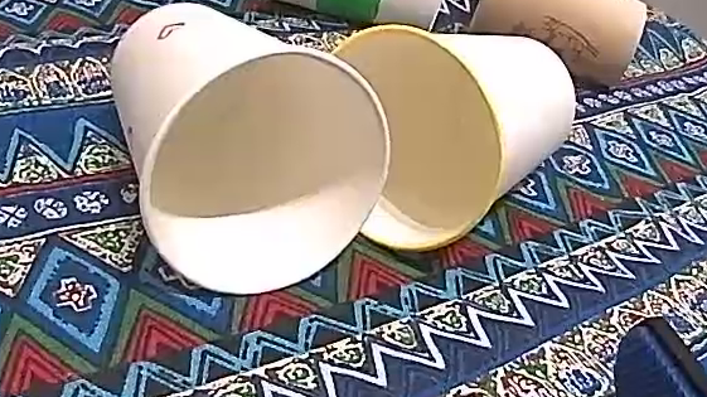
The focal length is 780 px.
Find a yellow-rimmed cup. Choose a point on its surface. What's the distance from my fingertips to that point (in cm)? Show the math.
Where the fingertips would meet: pixel (297, 309), depth ~ 13.1 cm
Yellow-rimmed cup: pixel (473, 107), depth ~ 22.7 cm
Ahead = object depth - fingertip depth = 22.7 - 13.1 = 9.6 cm
Right of the fingertips ~ 5.2 cm
Down from the fingertips ~ -3.4 cm
Distance = sqrt(ahead**2 + right**2 + down**2) = sqrt(9.6**2 + 5.2**2 + (-3.4)**2) = 11.4 cm
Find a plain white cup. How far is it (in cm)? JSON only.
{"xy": [255, 141], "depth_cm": 23.2}
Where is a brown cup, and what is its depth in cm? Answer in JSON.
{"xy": [591, 22], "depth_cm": 38.1}
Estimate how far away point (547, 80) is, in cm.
27.5
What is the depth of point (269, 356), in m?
0.21
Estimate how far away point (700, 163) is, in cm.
35.0
